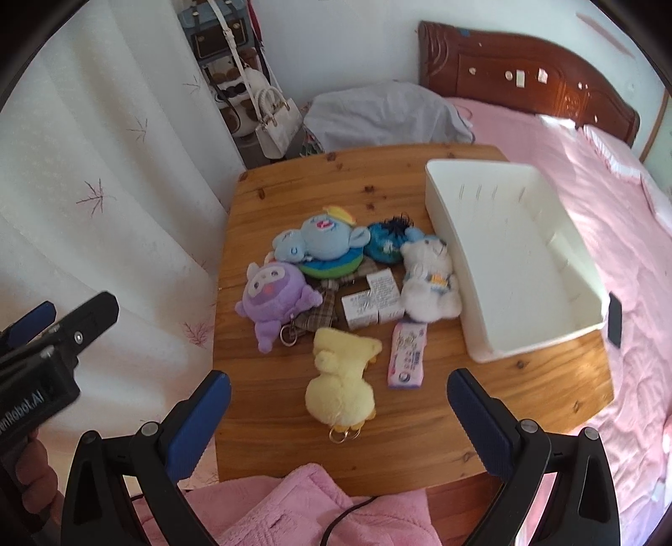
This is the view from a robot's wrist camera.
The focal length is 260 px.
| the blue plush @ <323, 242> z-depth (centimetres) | 33.0 |
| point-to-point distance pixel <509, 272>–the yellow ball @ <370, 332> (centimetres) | Yellow ball not found. |
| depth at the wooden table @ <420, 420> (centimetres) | 28.3 |
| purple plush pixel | <272, 294> |
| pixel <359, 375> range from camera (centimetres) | 28.2 |
